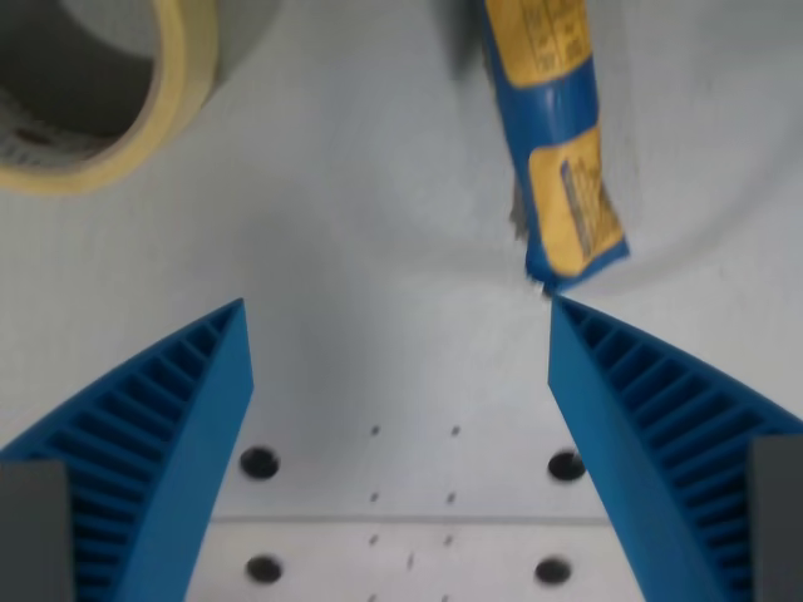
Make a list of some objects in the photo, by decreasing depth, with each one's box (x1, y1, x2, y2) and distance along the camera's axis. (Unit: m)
beige masking tape roll: [0, 0, 218, 194], 0.252 m
blue and yellow wrapper: [482, 0, 629, 292], 0.244 m

